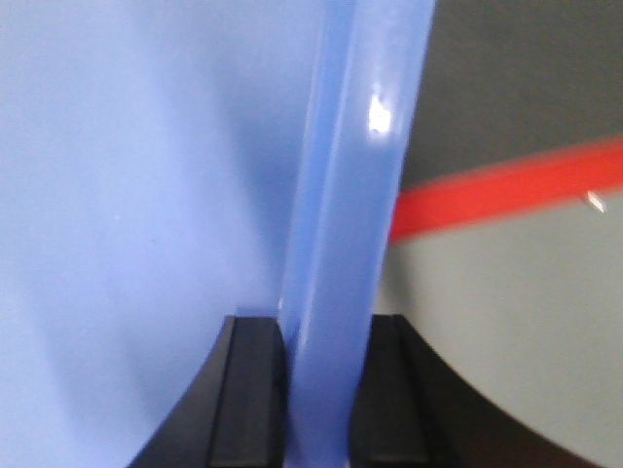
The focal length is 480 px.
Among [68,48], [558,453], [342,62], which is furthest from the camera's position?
[68,48]

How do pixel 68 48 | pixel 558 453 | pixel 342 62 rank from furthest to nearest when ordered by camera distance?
pixel 68 48 > pixel 342 62 > pixel 558 453

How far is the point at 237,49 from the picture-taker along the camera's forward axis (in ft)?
0.477

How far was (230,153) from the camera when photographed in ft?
0.485

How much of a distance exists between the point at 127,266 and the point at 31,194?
3.5 cm

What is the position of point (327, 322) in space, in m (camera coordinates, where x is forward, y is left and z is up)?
(0.089, -0.003, -0.019)

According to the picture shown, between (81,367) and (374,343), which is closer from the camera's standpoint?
(374,343)

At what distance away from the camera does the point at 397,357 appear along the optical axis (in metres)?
0.095

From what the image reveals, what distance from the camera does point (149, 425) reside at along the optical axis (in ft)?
0.489

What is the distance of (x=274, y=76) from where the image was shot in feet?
0.483

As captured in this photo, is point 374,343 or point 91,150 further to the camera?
point 91,150

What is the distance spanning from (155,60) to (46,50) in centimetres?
3.2

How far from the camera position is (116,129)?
0.475ft

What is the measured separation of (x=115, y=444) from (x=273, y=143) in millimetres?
105

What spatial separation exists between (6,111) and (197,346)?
9.0cm

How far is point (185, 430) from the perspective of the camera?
7.5cm

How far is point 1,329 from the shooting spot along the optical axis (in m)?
0.145

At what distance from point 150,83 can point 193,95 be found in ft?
0.042

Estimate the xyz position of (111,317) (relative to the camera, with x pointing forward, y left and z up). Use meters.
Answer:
(0.148, 0.061, -0.030)

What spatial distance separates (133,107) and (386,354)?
4.07 inches

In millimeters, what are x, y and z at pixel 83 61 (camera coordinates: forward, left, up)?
(143, 67, 46)

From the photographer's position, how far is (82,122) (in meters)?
0.144
